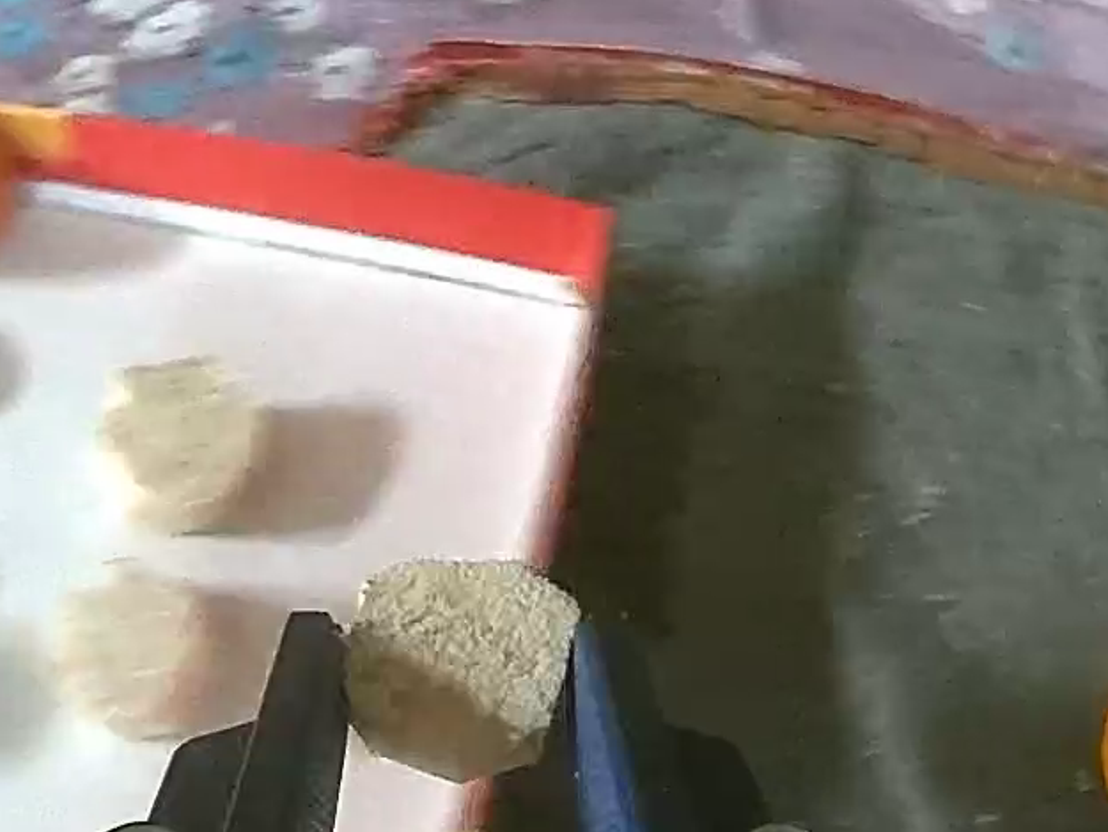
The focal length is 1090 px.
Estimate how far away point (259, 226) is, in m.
0.238
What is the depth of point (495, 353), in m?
0.224
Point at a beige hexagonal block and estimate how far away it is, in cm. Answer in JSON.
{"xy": [461, 666], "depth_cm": 11.7}
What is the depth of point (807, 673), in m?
0.189
